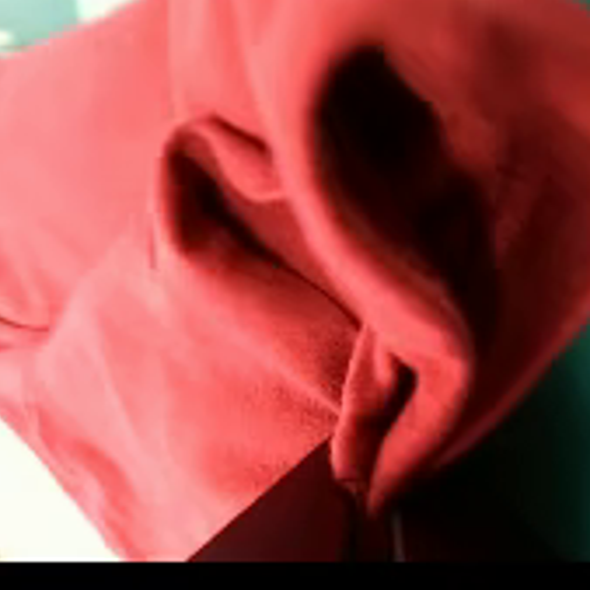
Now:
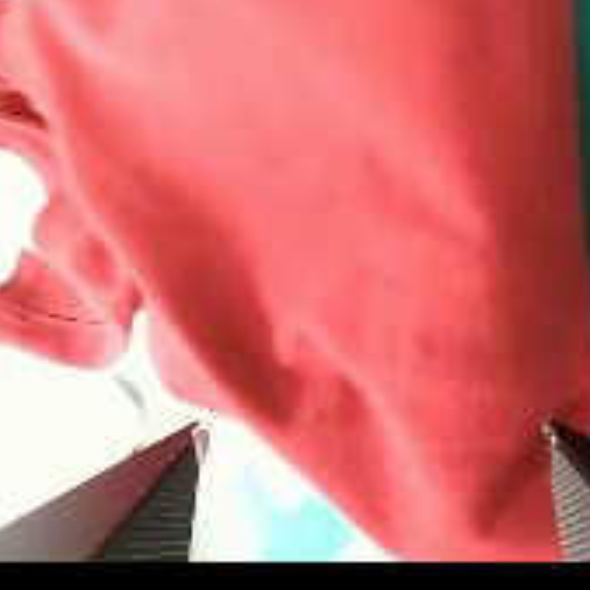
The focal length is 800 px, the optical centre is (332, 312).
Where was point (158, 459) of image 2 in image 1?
on the gripper
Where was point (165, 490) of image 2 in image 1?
on the gripper
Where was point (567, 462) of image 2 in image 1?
on the gripper
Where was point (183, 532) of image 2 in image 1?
on the gripper
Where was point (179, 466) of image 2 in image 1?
on the gripper
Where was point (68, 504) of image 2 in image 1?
on the gripper
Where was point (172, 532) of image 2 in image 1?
on the gripper
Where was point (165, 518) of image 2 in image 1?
on the gripper
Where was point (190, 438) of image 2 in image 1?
on the gripper
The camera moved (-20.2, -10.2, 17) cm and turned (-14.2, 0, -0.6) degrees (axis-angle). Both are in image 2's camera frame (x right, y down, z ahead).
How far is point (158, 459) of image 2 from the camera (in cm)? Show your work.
In image 1: it moves with the camera, so can't triangulate
Depth by eye ≈ 14.7 cm
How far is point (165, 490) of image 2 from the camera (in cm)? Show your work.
In image 1: it moves with the camera, so can't triangulate
Depth by eye ≈ 14.1 cm
